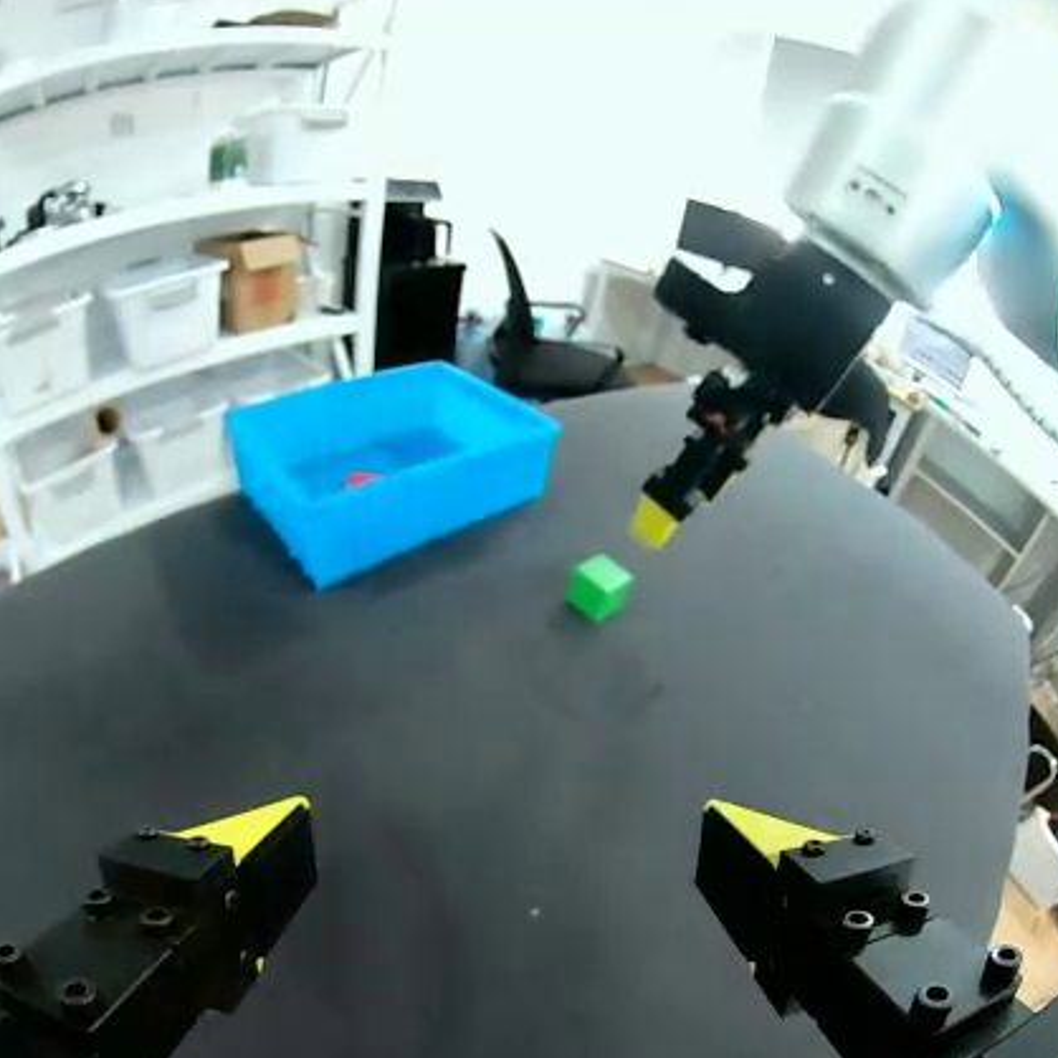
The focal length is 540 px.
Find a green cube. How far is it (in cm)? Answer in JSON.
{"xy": [598, 585], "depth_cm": 35.3}
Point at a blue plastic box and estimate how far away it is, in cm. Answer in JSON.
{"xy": [464, 436], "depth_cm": 50.0}
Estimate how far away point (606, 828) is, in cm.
26.0
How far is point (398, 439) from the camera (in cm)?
50.0
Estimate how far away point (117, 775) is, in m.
0.22
